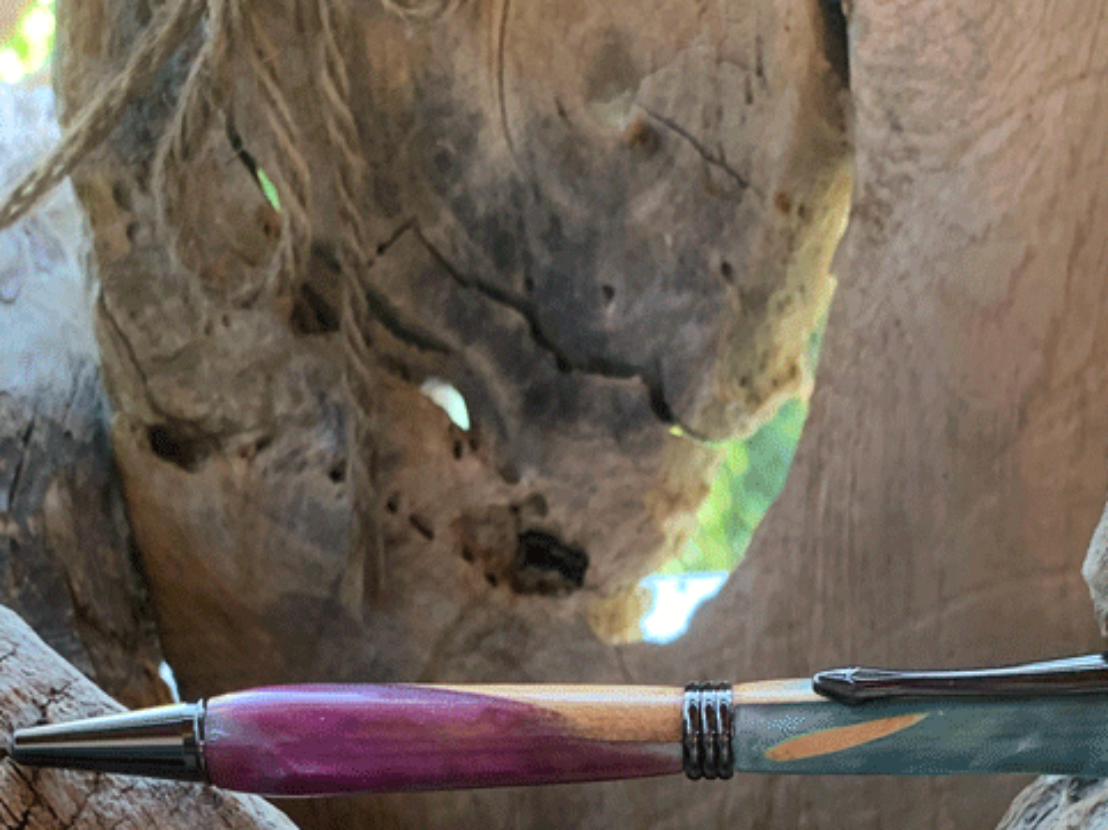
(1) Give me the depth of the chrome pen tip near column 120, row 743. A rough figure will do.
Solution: 33 cm
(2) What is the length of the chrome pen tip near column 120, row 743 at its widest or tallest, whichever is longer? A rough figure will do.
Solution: 2 cm
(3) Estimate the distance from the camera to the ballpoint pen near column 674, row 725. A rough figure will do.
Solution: 33 cm
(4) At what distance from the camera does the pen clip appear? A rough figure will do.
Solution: 33 cm
